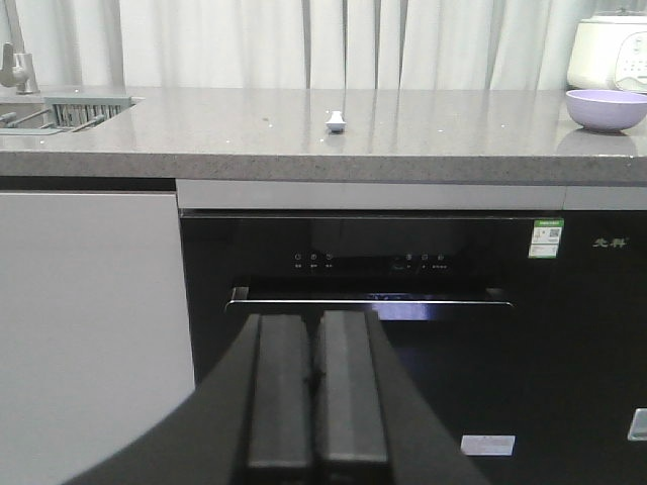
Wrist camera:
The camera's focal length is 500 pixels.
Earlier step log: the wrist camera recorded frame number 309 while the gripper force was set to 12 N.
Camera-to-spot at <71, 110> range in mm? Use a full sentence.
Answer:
The distance between the lens and the spot at <71, 110> is 1182 mm.
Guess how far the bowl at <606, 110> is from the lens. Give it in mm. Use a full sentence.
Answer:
The estimated depth of the bowl at <606, 110> from the camera is 817 mm.
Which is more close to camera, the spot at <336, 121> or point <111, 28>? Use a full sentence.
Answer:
Between point <111, 28> and the spot at <336, 121>, the nearer to the camera turns out to be the spot at <336, 121>.
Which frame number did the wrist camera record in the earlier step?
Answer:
Frame number 309
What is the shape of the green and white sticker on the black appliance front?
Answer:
Rectangular
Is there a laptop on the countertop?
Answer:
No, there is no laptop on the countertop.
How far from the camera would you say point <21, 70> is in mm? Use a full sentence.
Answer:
The camera is separated from point <21, 70> by 1148 mm.
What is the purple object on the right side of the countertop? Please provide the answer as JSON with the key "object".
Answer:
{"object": "bowl"}
